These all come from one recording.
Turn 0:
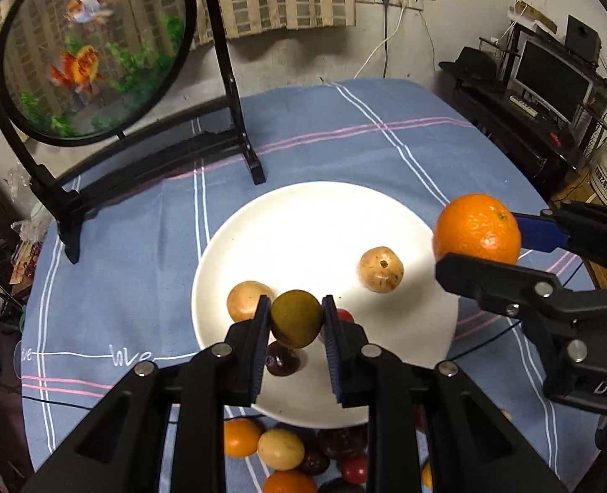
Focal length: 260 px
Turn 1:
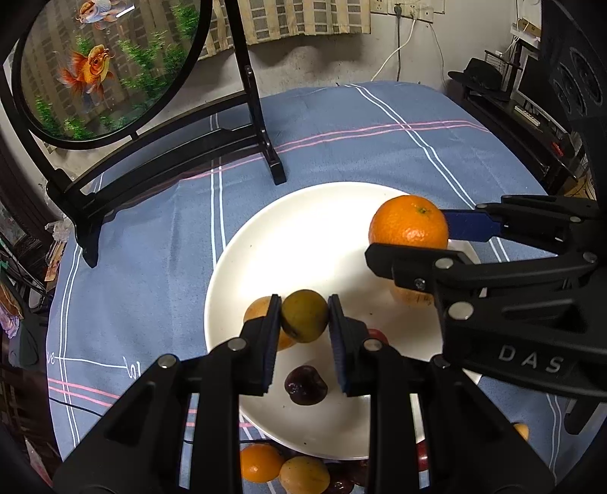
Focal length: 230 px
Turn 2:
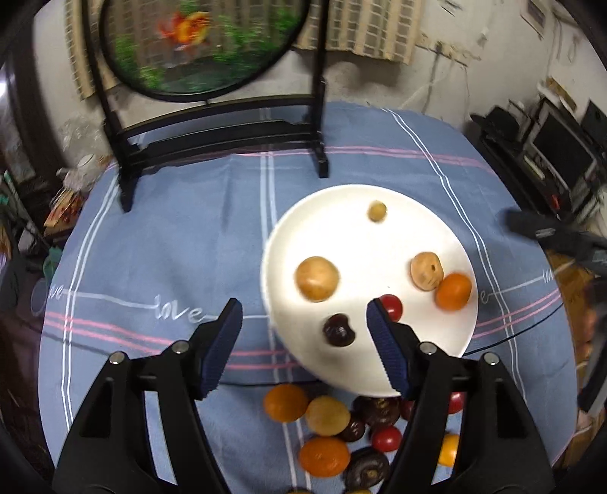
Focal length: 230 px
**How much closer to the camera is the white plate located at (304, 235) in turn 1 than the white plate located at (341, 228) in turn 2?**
5.3 cm.

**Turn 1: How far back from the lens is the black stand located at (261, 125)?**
28.4 cm.

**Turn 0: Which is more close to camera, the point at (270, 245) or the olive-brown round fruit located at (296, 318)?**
The olive-brown round fruit located at (296, 318).

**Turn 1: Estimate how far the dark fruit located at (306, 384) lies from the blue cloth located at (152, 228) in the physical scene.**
27.7 cm.

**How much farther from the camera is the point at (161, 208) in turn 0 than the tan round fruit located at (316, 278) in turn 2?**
11.2 cm.

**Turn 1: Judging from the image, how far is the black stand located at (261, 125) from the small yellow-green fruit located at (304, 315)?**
26.7 cm.

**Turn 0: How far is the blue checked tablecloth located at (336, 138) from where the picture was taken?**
37.4 cm.

